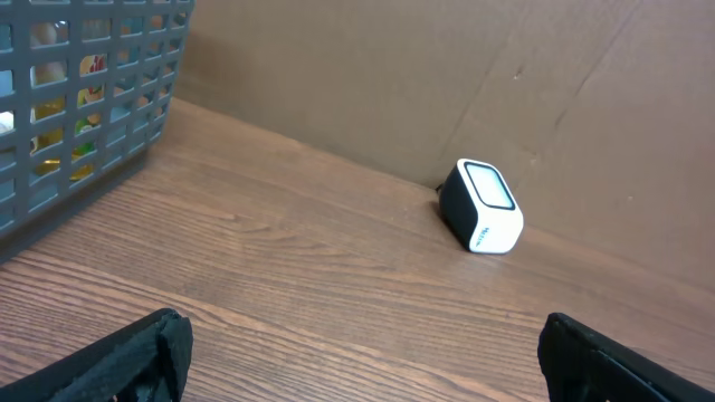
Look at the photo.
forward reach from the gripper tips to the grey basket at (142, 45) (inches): 9
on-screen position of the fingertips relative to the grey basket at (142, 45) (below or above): below
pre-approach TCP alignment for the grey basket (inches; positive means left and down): (7, -2)
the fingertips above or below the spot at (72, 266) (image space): below
